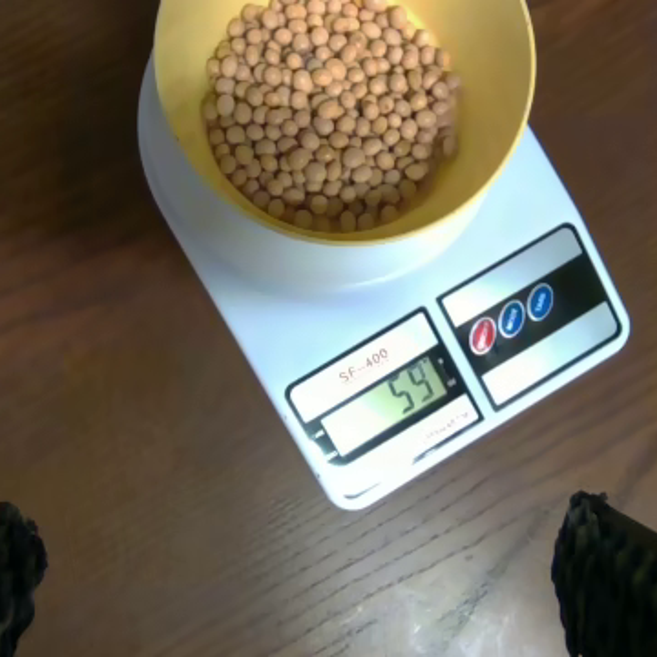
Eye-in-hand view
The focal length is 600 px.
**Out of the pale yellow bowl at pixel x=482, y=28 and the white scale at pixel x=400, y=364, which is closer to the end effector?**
white scale

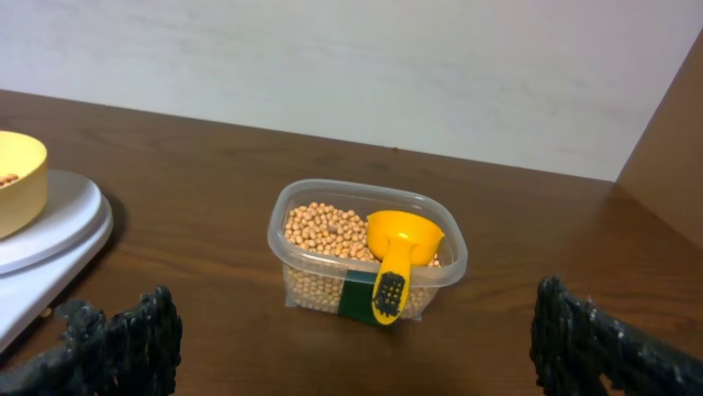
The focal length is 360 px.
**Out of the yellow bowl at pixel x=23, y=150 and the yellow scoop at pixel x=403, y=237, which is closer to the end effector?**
yellow scoop

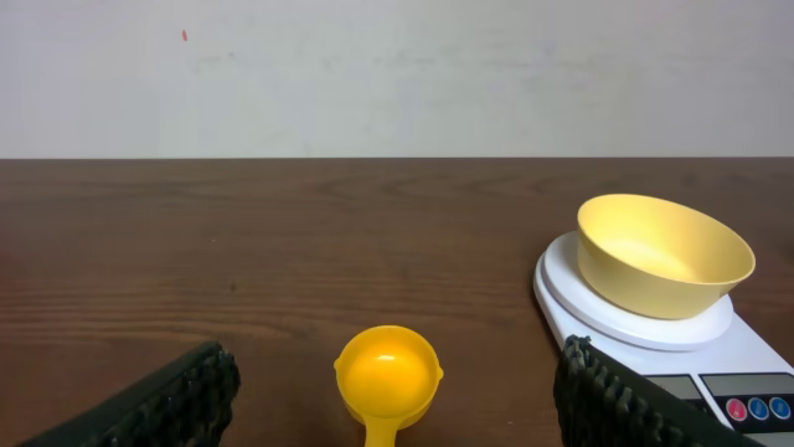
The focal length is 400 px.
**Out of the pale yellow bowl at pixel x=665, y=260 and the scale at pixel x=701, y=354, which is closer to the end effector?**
scale

